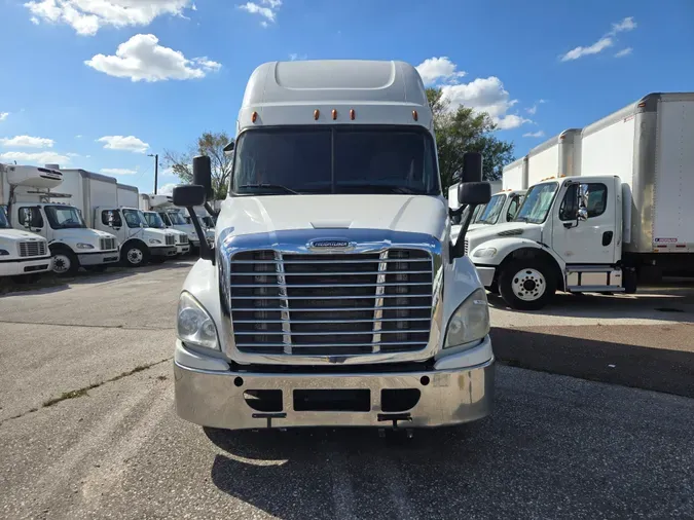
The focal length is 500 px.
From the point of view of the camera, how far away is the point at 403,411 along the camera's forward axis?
297 cm

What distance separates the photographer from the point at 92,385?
493 cm

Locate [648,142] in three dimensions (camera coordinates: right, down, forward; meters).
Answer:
(4.95, -1.94, 8.27)

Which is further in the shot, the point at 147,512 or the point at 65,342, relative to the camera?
the point at 65,342

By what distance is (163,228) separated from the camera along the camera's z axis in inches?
795

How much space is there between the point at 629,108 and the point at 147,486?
9.00 metres

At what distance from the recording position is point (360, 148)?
441 cm

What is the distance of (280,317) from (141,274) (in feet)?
44.6

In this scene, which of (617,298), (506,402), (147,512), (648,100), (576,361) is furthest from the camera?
(617,298)

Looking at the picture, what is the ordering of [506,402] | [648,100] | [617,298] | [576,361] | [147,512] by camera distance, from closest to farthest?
1. [147,512]
2. [506,402]
3. [576,361]
4. [648,100]
5. [617,298]

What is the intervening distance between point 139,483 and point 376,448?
1.55 meters

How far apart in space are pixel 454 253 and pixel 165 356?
3913 millimetres

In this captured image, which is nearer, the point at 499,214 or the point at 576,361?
the point at 576,361

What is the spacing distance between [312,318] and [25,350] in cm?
507

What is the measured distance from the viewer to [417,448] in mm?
3521

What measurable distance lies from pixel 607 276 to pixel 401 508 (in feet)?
24.0

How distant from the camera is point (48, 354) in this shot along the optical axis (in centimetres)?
613

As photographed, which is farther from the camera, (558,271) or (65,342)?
(558,271)

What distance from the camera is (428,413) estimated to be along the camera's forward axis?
2.97 m

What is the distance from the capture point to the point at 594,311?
8859mm

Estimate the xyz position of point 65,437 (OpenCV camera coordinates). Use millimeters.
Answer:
(-2127, 1339, 3795)

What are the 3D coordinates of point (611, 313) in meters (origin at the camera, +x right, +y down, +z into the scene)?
(4.56, 0.93, 8.68)

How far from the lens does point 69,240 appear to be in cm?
1478
